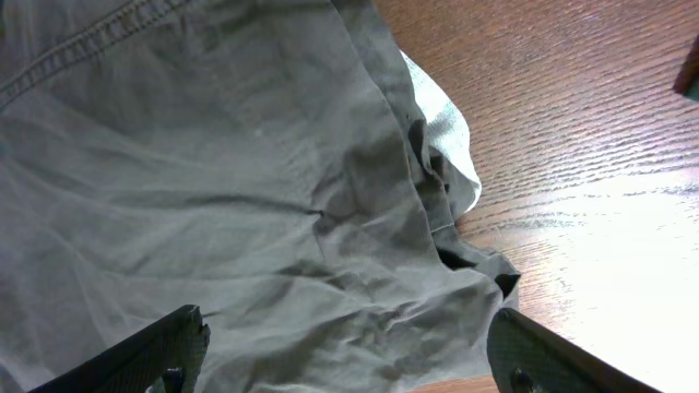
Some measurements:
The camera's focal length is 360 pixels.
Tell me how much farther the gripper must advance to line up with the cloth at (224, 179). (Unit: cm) 10.2 cm from the fingertips.
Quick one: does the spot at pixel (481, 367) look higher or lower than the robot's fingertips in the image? In the image, the spot at pixel (481, 367) appears lower than the robot's fingertips.
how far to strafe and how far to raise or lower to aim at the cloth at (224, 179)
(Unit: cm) That's 6.5 cm left and 0.1 cm up.
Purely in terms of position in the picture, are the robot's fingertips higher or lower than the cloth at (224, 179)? The robot's fingertips are lower in the picture.
